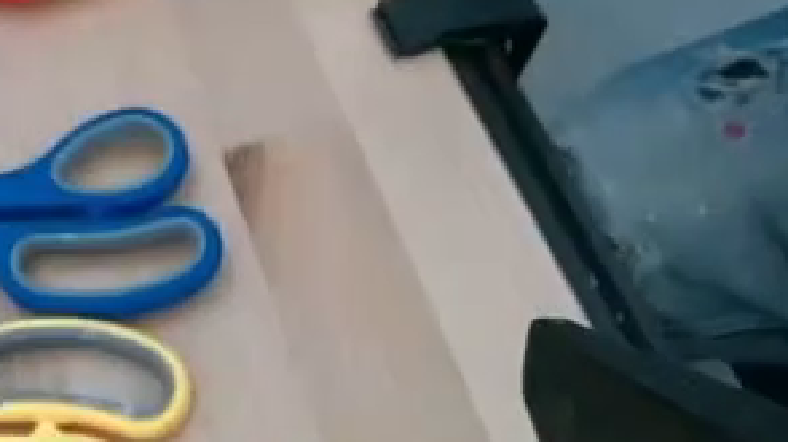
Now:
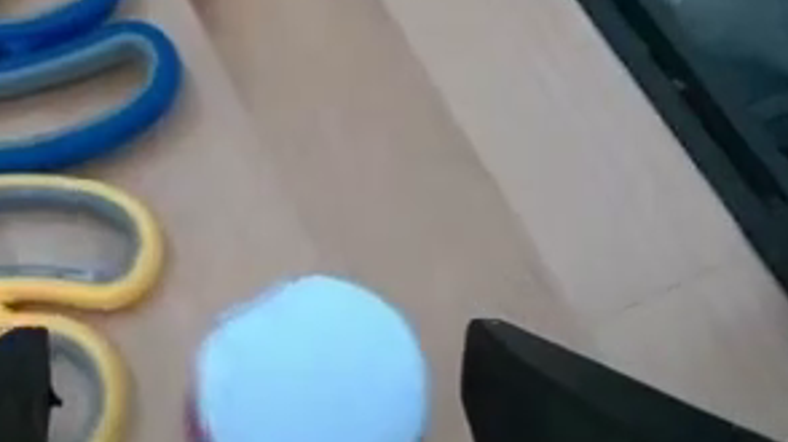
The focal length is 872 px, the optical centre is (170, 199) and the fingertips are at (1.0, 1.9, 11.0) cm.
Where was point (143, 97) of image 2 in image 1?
[190, 271]
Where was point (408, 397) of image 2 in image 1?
out of view
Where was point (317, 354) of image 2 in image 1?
out of view
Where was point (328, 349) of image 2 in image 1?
out of view
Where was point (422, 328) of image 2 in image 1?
out of view
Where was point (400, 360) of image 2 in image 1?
out of view
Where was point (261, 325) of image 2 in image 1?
out of view
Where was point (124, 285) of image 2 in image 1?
[156, 423]
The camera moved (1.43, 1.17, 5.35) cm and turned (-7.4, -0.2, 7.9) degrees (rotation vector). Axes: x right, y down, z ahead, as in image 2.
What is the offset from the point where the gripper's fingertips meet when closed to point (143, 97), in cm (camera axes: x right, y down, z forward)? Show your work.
In image 1: (190, 271)
Lens distortion: small
With the camera's turn undone = (190, 271) rotated by (7.4, 0.2, -7.9) degrees = (195, 155)
Parallax in y = 155 − 97 = 58 px
Pixels from centre = 155 − 199 = -44 px
Depth = (focal length × move down − pixels from centre × move ahead) / parallax = (872 × 1.17 − (-44) × 5.35) / 58 = (1020.24 − (-235.4)) / 58 = 1255.64 / 58 = 21.6 cm
Right of the camera = (x − centre x) × depth / focal length = (143 − 170) × 21.6 / 872 = -0.7 cm
Down from the camera = (y − centre y) × depth / focal length = (97 − 199) × 21.6 / 872 = -2.5 cm
Offset = (right, down, depth) − fingertips = (-0.7, -2.5, 21.6) − (1.0, 1.9, 11.0) = (-1.7, -4.4, 10.6) cm
If I closed now, would that point be between the fingertips? no
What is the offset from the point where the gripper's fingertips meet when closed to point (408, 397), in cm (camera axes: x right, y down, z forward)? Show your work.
In image 1: out of view, so can't triangulate
Depth ≈ 9.6 cm
Right of the camera = (x − centre x) × depth / focal length = (408 − 170) × 9.6 / 872 = 2.6 cm
Down from the camera = (y − centre y) × depth / focal length = (397 − 199) × 9.6 / 872 = 2.2 cm
Offset = (right, down, depth) − fingertips = (2.6, 2.2, 9.6) − (1.0, 1.9, 11.0) = (1.6, 0.3, -1.4) cm
If I closed now, would that point be between the fingertips? yes
